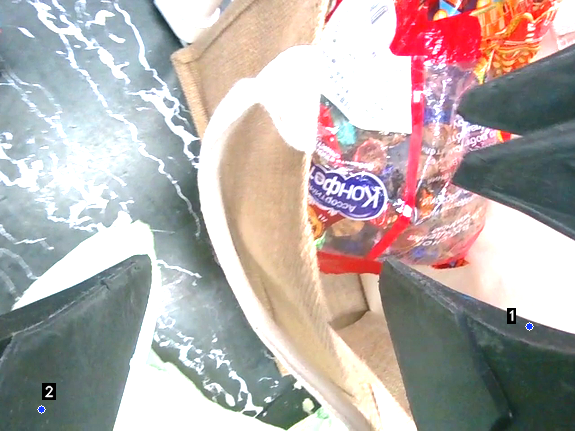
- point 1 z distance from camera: 3.3 inches
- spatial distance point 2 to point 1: 4.1 inches
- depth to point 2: 3.0 inches
